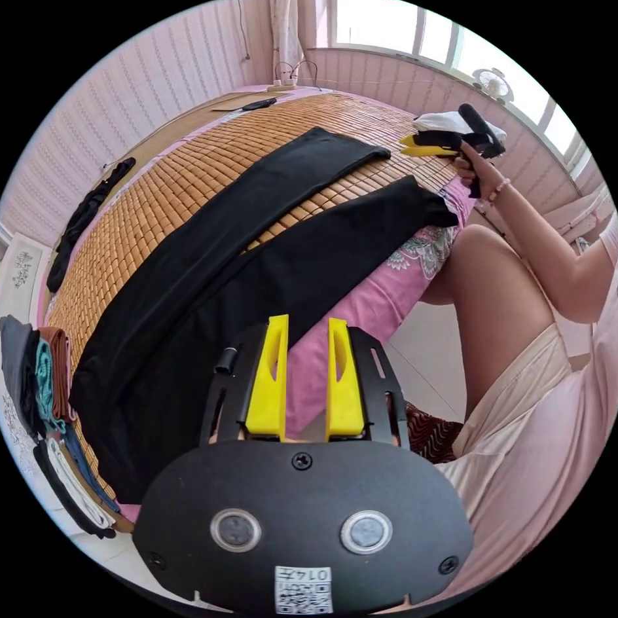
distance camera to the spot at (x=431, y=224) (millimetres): 305
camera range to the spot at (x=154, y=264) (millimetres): 297
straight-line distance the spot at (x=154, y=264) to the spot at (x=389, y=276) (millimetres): 452
